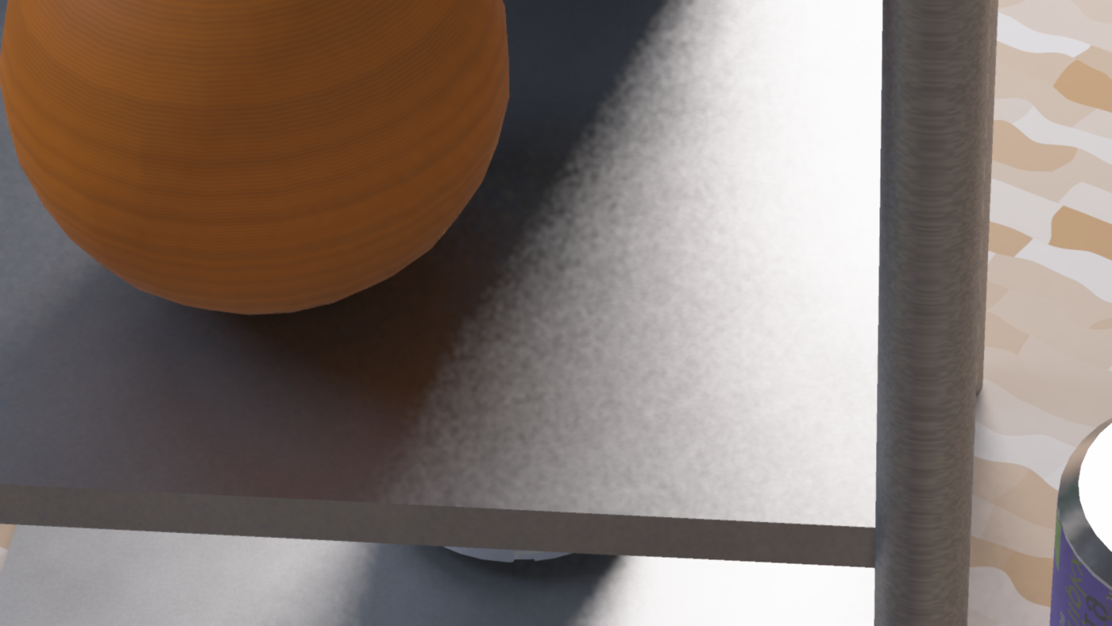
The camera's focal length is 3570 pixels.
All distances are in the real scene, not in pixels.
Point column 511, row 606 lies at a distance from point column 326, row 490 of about 12 inches.
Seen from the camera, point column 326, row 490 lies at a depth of 22 inches.
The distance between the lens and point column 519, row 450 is 22 inches.
